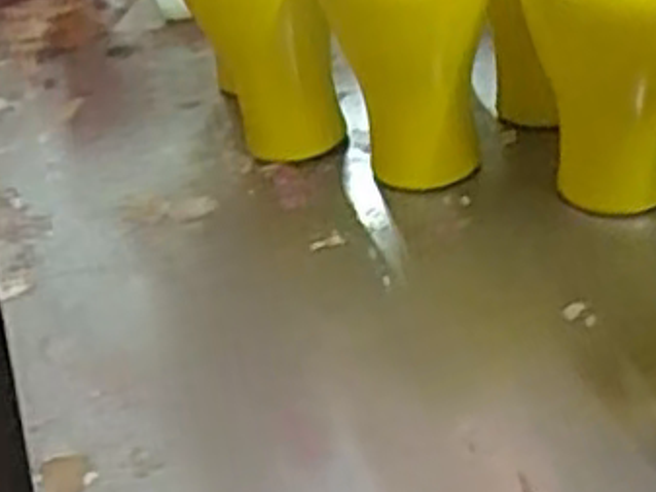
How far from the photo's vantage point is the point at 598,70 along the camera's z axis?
0.619 m

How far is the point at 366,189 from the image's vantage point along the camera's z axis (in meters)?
0.731

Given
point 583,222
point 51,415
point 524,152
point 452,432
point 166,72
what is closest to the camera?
point 452,432

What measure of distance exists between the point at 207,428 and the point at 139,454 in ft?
0.116

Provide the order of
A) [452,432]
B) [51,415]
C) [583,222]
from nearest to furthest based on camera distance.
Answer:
[452,432]
[51,415]
[583,222]

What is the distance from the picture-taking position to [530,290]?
0.617 metres

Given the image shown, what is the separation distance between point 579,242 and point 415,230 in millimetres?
101

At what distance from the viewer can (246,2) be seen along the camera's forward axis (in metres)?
0.719

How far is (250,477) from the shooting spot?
53.6 centimetres

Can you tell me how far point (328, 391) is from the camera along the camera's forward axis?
577 millimetres

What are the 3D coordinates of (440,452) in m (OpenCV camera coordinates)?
(0.053, 0.096, 0.525)

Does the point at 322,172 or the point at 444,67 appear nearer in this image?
the point at 444,67

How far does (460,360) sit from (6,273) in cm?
30.0

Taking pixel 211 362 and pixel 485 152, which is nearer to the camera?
pixel 211 362

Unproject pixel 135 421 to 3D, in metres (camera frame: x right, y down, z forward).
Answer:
(-0.096, 0.088, 0.579)

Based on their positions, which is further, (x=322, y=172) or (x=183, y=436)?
(x=322, y=172)

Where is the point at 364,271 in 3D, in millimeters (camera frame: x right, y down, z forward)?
(22, 15, 659)

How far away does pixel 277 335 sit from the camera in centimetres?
62.1

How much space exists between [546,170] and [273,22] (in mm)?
204

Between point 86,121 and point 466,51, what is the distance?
329 mm

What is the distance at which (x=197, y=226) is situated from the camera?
72.8cm

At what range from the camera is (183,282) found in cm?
68.5

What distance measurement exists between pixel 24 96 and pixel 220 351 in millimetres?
394
